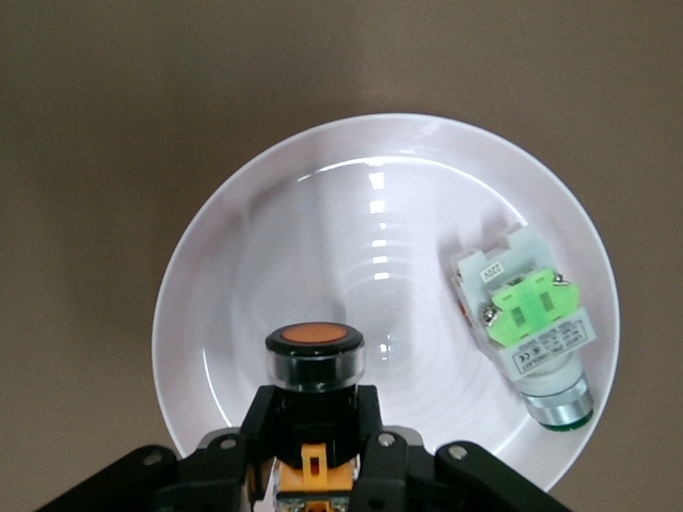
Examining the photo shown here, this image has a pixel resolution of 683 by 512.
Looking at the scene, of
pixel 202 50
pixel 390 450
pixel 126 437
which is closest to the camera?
pixel 390 450

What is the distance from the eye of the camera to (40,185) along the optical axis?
0.158m

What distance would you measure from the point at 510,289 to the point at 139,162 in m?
0.149

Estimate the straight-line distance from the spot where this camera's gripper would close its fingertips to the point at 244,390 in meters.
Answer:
0.034

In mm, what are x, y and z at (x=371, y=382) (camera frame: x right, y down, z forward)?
(12, 55, 181)

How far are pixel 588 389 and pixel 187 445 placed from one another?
16.3 centimetres

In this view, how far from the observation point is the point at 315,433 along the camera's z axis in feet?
0.417

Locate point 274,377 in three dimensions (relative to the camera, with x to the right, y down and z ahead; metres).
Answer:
(-0.022, 0.039, 0.133)

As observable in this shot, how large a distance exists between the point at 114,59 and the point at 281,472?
158 mm

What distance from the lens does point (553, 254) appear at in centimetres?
16.7

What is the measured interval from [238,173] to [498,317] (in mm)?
109

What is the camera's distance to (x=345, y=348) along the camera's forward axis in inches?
5.21

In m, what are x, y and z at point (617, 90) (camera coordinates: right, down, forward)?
(0.112, -0.069, 0.168)

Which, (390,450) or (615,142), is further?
(615,142)

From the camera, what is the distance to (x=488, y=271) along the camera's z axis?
0.520 feet

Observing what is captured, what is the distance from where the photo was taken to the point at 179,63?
0.154 m

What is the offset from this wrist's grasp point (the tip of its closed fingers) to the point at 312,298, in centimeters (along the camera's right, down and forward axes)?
(-0.2, -4.3, 0.9)

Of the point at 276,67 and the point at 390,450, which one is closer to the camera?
the point at 390,450

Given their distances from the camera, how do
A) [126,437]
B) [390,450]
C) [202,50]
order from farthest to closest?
[126,437] → [202,50] → [390,450]

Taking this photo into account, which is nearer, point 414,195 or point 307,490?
point 307,490

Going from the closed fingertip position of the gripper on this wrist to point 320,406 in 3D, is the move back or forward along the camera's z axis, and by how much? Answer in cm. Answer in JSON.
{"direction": "back", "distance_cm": 3.5}

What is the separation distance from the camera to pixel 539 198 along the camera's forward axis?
0.161 metres

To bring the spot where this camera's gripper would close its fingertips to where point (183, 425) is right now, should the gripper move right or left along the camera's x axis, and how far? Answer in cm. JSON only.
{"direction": "left", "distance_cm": 5.4}

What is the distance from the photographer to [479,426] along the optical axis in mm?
188

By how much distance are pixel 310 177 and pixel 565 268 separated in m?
0.110

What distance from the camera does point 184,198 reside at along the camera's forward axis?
6.43 inches

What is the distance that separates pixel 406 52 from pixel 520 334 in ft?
0.381
